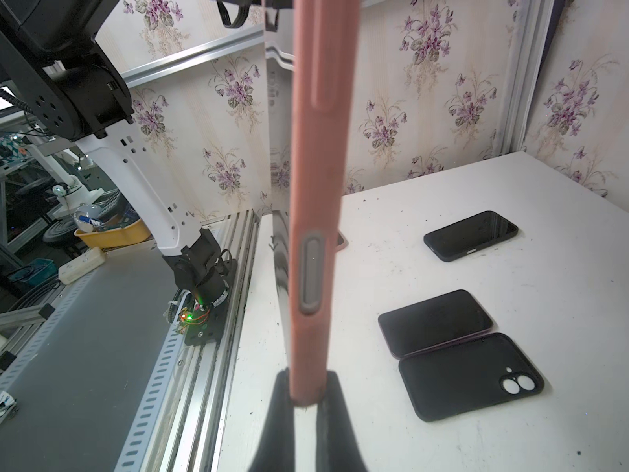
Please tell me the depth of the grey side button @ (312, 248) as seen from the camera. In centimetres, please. 5.6cm
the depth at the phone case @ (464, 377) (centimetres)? 33.3cm
